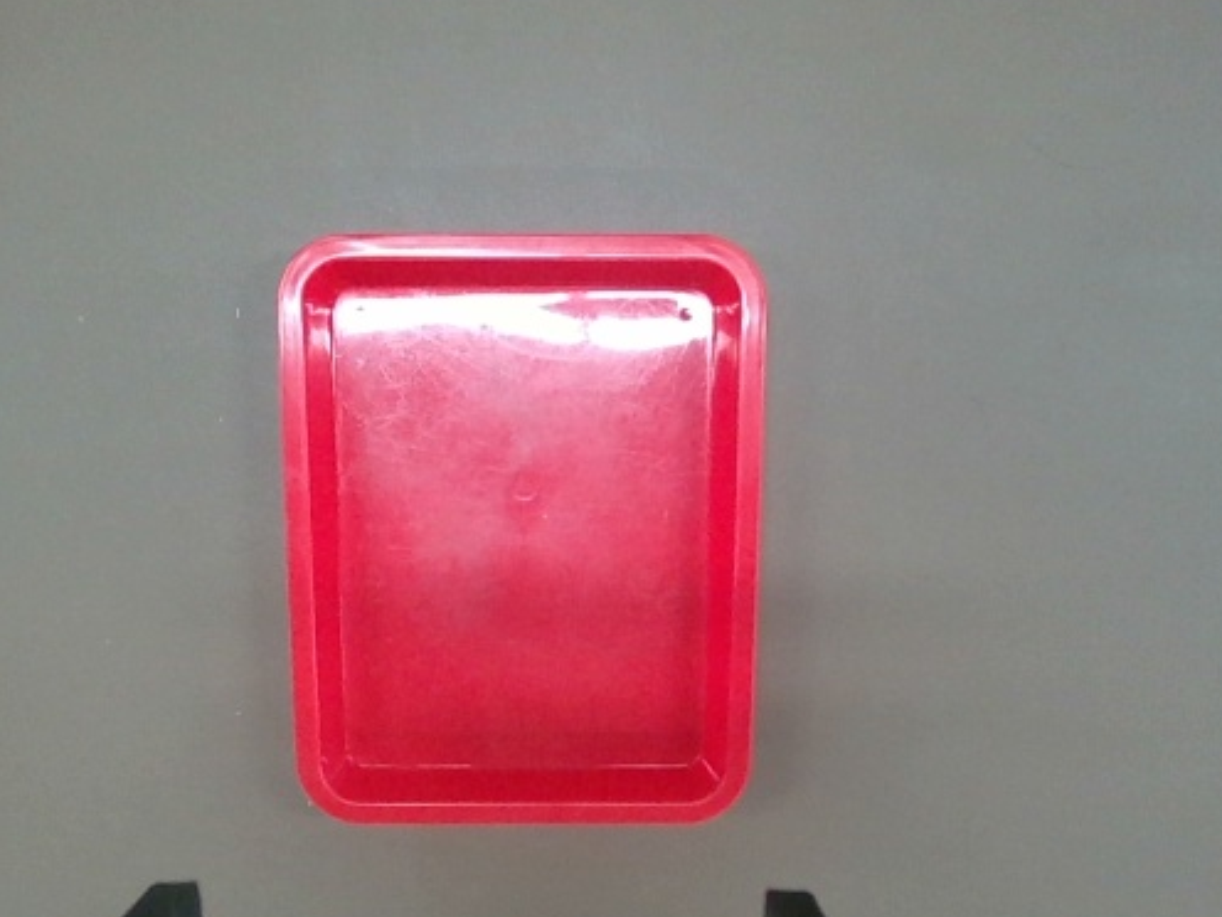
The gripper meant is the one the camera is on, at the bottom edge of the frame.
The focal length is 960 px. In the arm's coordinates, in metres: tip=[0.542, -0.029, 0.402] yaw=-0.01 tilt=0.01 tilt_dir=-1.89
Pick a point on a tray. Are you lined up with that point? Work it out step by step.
Tray: at (526, 412)
Going straight down, the gripper lands at: (532, 579)
Gap right in the image ≈ -0.002 m
Gap up in the image ≈ 0.098 m
Image right, in the arm's axes = (cos(yaw), sin(yaw)) = (cos(-0.01), sin(-0.01)) = (1.000, -0.010)
Image up, in the arm's axes = (-sin(yaw), cos(yaw)) = (0.010, 1.000)
Move = gap right × image right + gap up × image up = -0.002 × (1.000, -0.010) + 0.098 × (0.010, 1.000) = (-0.001, 0.098) m
Goal = tip + move = (0.542, -0.029) + (-0.001, 0.098) = (0.541, 0.069) m
Distance to move = √((-0.001)² + 0.098²) = 0.098 m
Lined up (within 0.02 m)? 0.098 ≥ 0.02, so no
